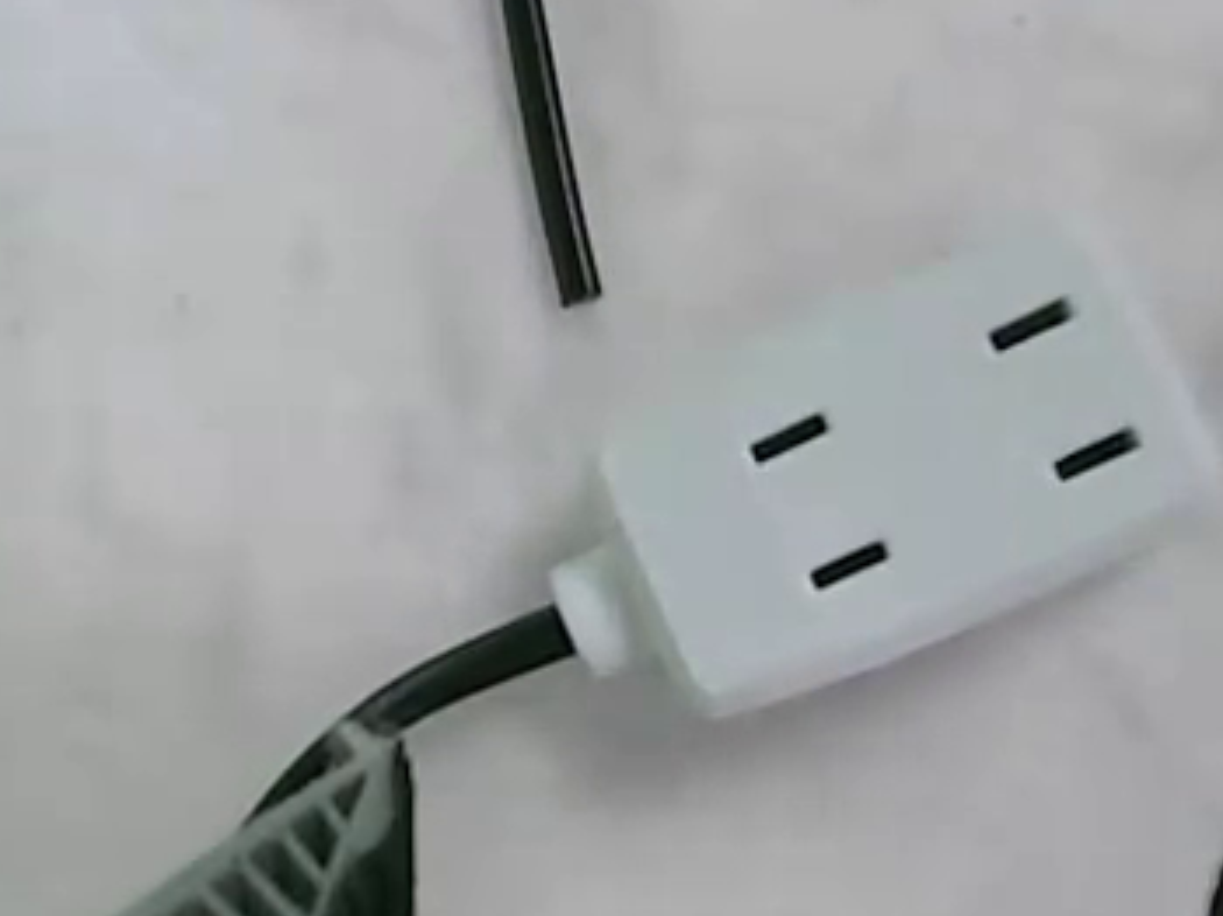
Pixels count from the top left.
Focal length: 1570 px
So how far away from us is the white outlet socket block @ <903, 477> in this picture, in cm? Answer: The white outlet socket block @ <903, 477> sits about 13.1 centimetres away.
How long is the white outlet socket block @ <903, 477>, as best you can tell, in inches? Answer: That's around 1.8 inches.
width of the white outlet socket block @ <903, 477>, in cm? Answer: The white outlet socket block @ <903, 477>: about 2.9 centimetres.
